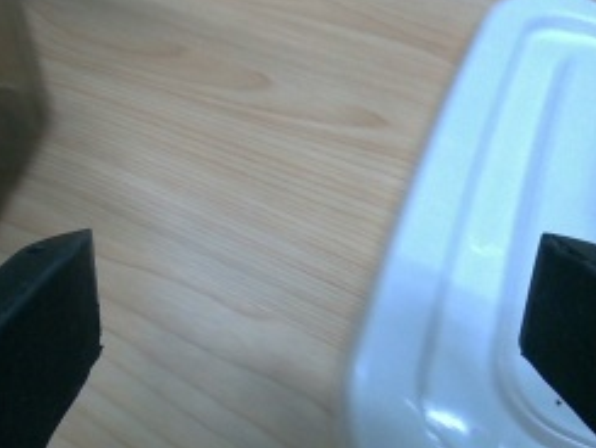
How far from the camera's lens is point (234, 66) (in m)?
0.222

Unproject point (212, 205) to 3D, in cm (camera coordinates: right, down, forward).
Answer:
(-2.9, -0.6, 17.8)

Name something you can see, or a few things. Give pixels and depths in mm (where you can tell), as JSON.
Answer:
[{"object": "lid", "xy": [475, 286], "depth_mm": 165}, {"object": "tub", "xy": [3, 79]}]

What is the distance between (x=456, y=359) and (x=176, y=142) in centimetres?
12.0

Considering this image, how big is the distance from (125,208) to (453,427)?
120 millimetres

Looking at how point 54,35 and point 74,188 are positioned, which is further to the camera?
point 54,35

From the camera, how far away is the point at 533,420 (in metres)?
0.142

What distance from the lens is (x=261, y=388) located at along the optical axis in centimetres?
14.2

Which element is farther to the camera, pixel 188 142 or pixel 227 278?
pixel 188 142

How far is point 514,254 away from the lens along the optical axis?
0.569 feet

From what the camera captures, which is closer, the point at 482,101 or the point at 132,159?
the point at 132,159

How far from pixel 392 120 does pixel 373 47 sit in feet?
0.148

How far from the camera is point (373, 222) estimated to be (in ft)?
0.582

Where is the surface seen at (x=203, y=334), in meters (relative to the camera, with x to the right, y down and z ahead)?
(-0.027, 0.032, 0.150)

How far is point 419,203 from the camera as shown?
184mm

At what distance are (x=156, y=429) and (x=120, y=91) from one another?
0.444ft

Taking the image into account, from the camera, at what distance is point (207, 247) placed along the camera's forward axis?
167 mm

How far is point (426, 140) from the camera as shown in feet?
0.663
